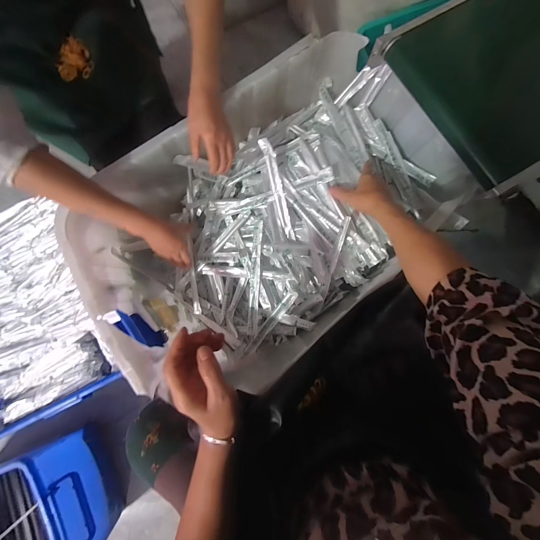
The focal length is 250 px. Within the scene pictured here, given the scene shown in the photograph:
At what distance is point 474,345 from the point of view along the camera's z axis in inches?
9.67

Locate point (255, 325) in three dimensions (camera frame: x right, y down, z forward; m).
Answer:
(-0.037, 0.140, 0.615)

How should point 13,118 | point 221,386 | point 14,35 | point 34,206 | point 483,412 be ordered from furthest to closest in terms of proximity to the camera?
point 34,206 → point 14,35 → point 13,118 → point 221,386 → point 483,412

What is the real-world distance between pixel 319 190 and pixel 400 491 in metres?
0.507

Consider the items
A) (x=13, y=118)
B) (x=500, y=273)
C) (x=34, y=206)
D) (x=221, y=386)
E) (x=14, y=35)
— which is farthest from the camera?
(x=500, y=273)

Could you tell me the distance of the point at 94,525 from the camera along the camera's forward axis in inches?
23.97

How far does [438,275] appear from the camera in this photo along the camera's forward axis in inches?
13.85

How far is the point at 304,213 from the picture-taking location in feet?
1.838

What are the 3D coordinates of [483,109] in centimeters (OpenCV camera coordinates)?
(62.7, -47.1, 72.1)

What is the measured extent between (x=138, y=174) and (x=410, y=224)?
1.604ft

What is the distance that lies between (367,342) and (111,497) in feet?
3.015

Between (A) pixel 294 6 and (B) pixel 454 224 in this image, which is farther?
(A) pixel 294 6

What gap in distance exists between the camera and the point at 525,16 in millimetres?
587

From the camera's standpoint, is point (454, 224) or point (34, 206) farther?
point (34, 206)

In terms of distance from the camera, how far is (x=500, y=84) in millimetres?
684

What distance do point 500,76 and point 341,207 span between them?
0.616 m

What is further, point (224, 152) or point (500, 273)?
point (500, 273)

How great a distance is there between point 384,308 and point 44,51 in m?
0.797

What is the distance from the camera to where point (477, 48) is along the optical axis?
2.047ft

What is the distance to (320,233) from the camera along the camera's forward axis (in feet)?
1.825

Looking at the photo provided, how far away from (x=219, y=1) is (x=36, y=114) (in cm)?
40.9

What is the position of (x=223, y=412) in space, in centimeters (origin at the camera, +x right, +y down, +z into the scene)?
(-5.4, 16.4, 28.2)

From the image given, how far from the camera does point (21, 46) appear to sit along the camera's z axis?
1.461 ft
